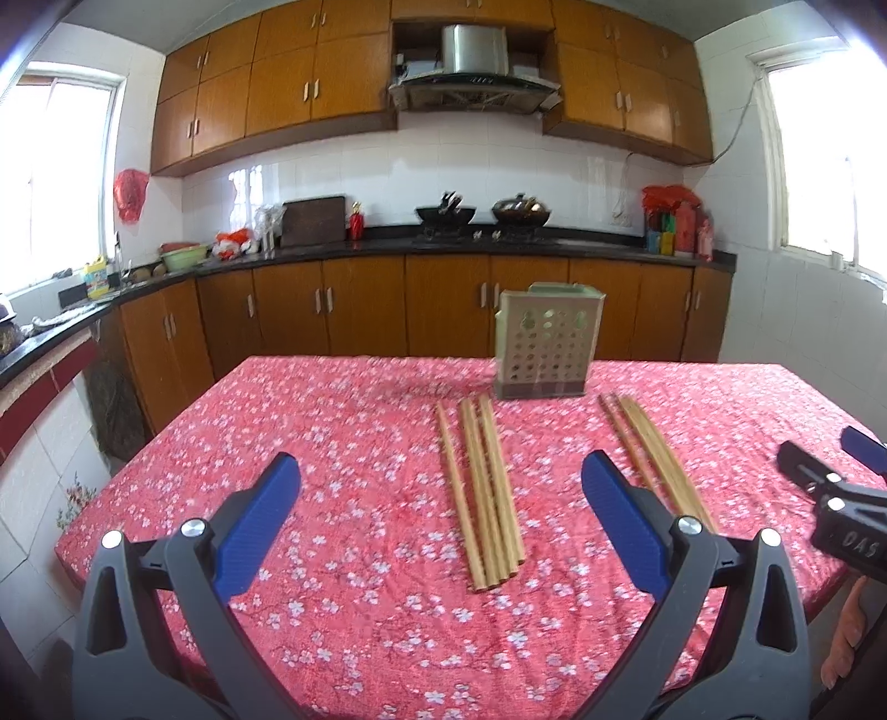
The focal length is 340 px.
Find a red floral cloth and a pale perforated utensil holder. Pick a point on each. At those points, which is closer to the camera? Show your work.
Red floral cloth: at (361, 611), depth ≈ 17.1 cm
Pale perforated utensil holder: at (546, 328), depth ≈ 39.7 cm
Depths: 17.1 < 39.7
Closer: red floral cloth
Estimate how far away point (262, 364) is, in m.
0.540
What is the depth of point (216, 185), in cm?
169.4
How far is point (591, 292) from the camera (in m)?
0.410
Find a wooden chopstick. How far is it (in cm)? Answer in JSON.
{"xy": [475, 566], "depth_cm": 20.5}
